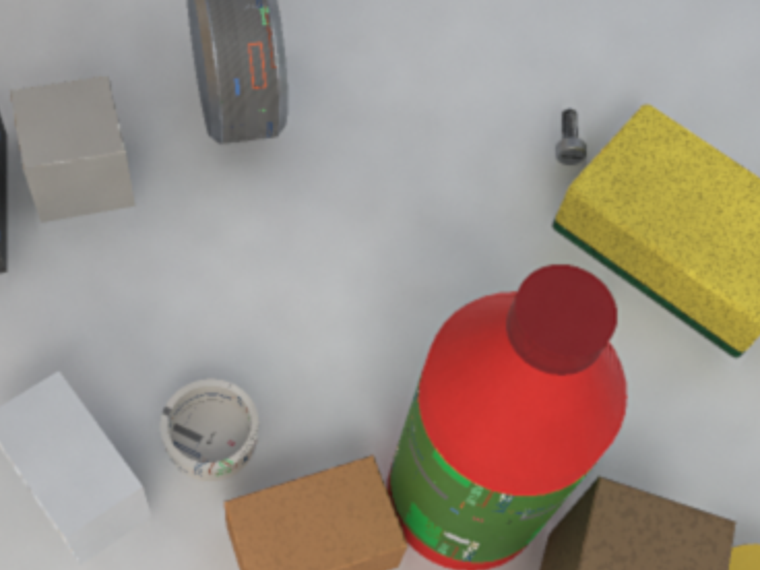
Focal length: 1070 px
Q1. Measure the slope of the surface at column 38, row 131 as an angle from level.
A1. 0°.

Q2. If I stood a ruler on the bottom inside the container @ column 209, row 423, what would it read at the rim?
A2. 14 mm.

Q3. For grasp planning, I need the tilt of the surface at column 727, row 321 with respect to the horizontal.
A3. 90°.

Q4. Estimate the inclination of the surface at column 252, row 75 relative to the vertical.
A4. 32°.

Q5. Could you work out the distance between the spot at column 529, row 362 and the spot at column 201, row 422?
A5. 187 mm.

